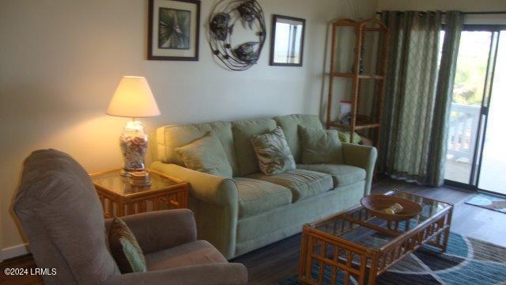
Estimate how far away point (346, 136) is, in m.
5.125
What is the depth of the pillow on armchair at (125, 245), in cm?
186.4
